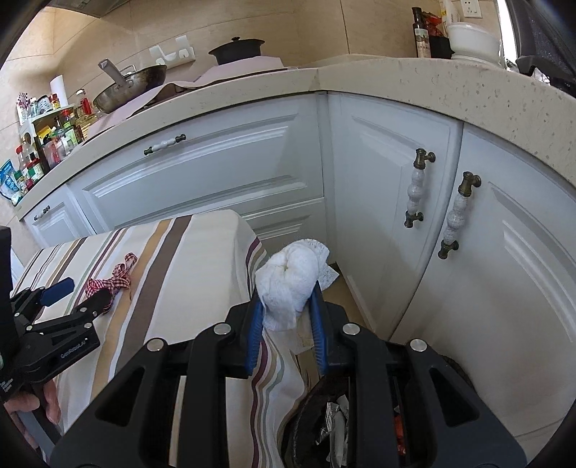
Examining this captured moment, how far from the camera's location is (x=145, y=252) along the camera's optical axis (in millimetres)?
254

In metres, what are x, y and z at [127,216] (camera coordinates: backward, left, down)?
(-0.544, 0.485, -0.048)

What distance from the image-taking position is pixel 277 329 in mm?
112

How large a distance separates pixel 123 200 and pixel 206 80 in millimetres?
411

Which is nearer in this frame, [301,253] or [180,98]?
[301,253]

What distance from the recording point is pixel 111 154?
1.390 feet

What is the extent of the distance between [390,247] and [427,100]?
0.295m

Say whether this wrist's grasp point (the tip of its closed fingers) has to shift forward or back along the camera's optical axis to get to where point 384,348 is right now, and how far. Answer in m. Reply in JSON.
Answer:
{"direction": "back", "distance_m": 0.065}

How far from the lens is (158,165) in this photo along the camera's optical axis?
49.1 cm

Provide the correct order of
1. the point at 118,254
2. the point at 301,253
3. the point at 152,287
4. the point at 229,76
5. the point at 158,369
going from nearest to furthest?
the point at 158,369, the point at 301,253, the point at 152,287, the point at 118,254, the point at 229,76

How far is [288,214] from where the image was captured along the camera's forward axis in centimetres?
67.8

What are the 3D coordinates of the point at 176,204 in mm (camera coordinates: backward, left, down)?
(-567, 313, -78)

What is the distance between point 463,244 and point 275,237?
572 millimetres

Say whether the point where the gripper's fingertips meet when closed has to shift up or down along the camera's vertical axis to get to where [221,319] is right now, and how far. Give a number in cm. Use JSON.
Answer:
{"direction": "down", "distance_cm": 3.5}

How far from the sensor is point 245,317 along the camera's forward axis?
0.086m

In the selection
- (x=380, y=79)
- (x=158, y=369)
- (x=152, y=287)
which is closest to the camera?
(x=158, y=369)

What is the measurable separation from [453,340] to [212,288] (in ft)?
1.142

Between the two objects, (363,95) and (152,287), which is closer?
(152,287)

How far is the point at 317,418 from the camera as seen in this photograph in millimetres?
256

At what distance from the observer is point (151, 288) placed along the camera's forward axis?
20.1 cm

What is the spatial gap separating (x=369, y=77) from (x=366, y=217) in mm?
311

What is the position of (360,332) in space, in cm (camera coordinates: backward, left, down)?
(-7.5, -2.7, 3.8)

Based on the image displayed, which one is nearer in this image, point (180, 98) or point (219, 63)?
point (180, 98)

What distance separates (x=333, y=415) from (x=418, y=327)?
227 mm

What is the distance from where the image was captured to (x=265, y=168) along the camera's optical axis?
1.880ft

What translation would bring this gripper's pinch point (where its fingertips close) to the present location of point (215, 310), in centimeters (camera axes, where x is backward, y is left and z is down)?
(-4.7, 6.4, 3.1)

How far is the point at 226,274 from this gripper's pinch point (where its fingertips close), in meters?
0.100
